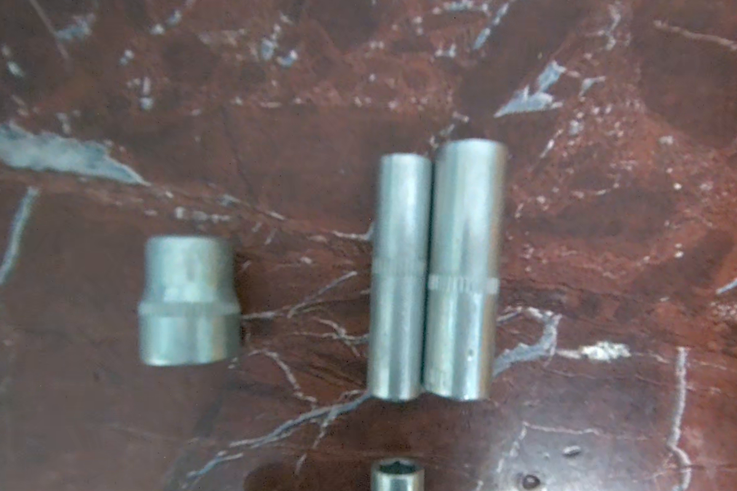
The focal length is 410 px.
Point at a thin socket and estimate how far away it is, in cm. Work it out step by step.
Pixel: (405, 170)
Edge pixels: (372, 275), (426, 278)
Size in pixels = √((426 - 372)² + (278 - 275)²) = 54 px
Actual size ≈ 1.1 cm
Distance = focal length · actual size / size in pixels = 410 · 1.1 / 54 = 8.4 cm
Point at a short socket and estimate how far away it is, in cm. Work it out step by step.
Pixel: (188, 311)
Edge pixels: (189, 236), (189, 364)
Size in pixels = 364 - 236 = 128 px
Actual size ≈ 2.2 cm
Distance = focal length · actual size / size in pixels = 410 · 2.2 / 128 = 7.0 cm
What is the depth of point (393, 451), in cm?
9.8
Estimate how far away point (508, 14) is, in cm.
8.9
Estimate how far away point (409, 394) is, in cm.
8.6
